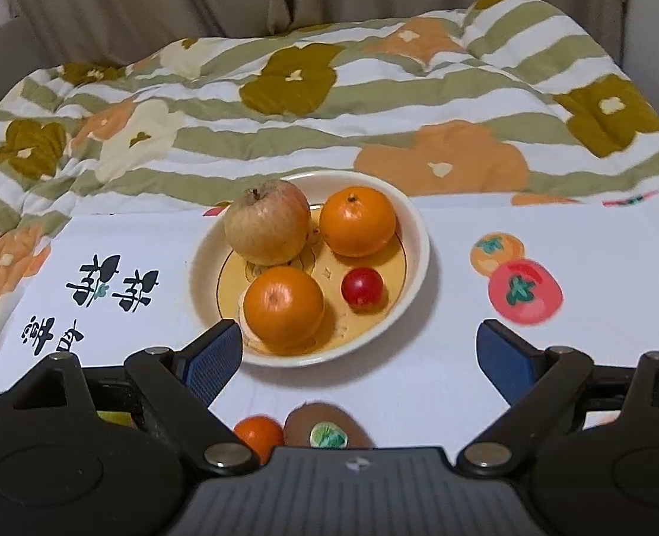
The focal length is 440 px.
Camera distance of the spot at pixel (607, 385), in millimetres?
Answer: Approximately 81 mm.
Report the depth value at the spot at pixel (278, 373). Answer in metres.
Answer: I'd say 0.323 m.
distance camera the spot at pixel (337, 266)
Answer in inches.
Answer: The spot at pixel (337, 266) sits about 14.6 in away.
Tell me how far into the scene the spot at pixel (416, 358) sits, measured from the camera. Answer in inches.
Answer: 12.1 in or so.
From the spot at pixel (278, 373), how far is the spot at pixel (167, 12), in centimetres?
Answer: Best guess: 137.4 cm.
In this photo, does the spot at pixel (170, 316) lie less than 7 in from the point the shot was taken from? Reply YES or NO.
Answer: NO
